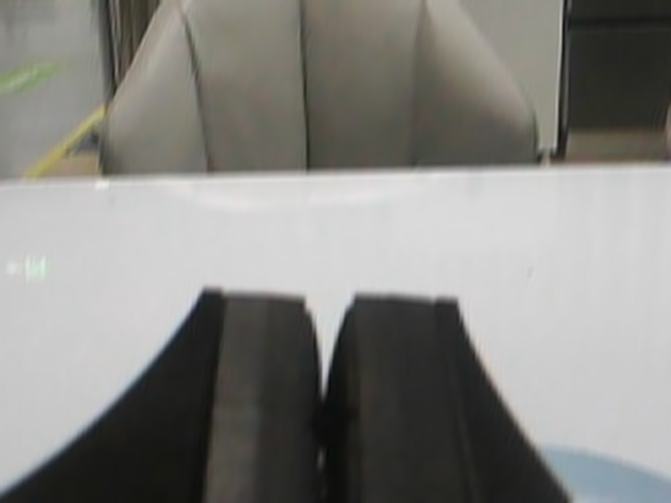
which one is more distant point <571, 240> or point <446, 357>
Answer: point <571, 240>
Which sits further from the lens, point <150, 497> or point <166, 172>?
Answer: point <166, 172>
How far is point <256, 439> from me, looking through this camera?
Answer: about 90 mm
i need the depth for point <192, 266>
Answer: about 724 mm
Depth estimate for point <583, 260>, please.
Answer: about 714 mm
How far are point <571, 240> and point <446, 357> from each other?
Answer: about 666 mm
